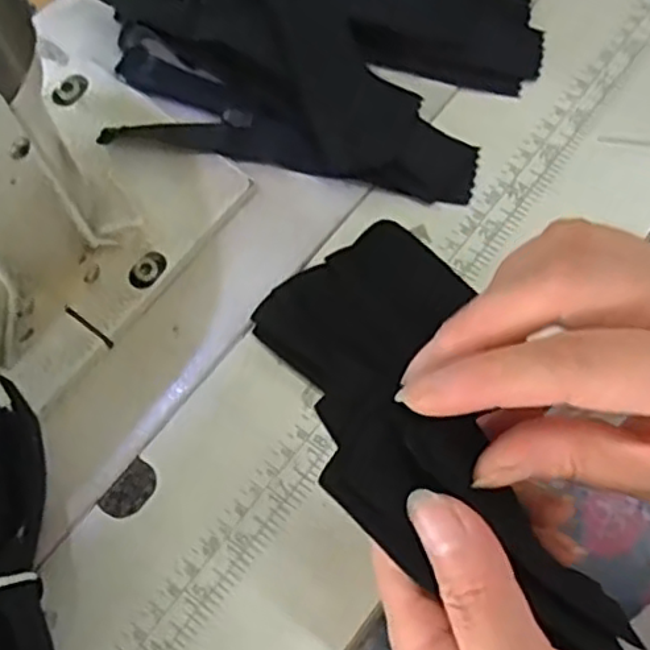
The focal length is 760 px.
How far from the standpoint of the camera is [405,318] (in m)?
0.32

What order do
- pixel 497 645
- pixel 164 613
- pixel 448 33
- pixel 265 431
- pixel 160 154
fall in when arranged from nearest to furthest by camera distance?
pixel 497 645, pixel 164 613, pixel 265 431, pixel 160 154, pixel 448 33

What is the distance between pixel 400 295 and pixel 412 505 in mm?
134

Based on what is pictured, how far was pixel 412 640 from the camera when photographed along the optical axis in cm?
20.7

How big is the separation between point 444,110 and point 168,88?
0.423 feet

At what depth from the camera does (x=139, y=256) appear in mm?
332

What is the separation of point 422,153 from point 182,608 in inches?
8.89

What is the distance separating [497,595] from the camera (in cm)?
19.5

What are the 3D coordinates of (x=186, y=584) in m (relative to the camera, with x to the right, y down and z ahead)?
(-0.054, 0.101, 0.288)

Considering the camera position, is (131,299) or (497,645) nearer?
(497,645)

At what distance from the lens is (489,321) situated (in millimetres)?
207

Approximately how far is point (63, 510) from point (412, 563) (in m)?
0.16

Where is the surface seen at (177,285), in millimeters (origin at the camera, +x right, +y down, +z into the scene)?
(-63, -16, 333)

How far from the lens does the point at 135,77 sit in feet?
1.18

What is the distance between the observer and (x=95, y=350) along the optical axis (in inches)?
12.60

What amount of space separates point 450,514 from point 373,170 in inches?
7.65

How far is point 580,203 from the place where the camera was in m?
0.36

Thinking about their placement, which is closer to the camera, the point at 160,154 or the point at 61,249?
the point at 61,249

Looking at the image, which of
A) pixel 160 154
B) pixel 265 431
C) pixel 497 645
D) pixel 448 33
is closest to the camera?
pixel 497 645

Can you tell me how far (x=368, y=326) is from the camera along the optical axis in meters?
0.32

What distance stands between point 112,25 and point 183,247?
4.59 inches

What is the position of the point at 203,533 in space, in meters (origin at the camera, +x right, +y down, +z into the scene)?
(-0.048, 0.083, 0.296)

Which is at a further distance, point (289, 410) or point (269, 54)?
point (269, 54)
